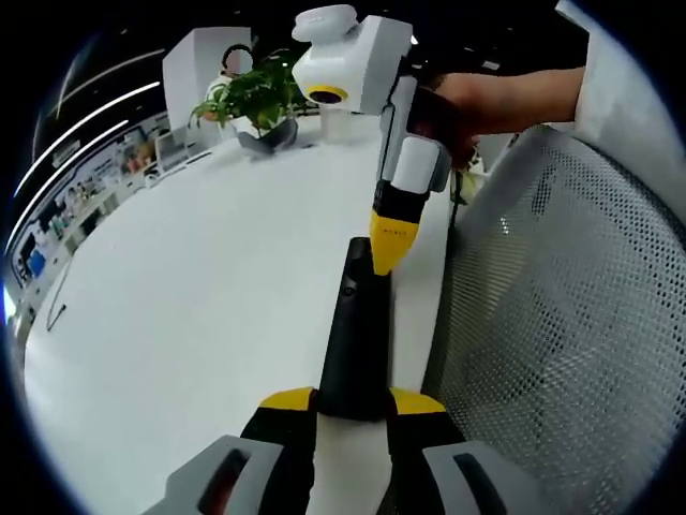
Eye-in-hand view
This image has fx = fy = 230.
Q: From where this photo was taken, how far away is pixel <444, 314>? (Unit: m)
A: Close to 0.18 metres.
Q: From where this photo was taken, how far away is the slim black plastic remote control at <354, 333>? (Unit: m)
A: Close to 0.14 metres.
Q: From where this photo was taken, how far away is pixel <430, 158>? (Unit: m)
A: Close to 0.10 metres.
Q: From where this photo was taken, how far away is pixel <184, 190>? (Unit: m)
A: Close to 0.41 metres.
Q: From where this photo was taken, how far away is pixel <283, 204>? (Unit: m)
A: Close to 0.30 metres.
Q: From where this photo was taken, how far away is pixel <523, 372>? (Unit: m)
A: Close to 0.09 metres.
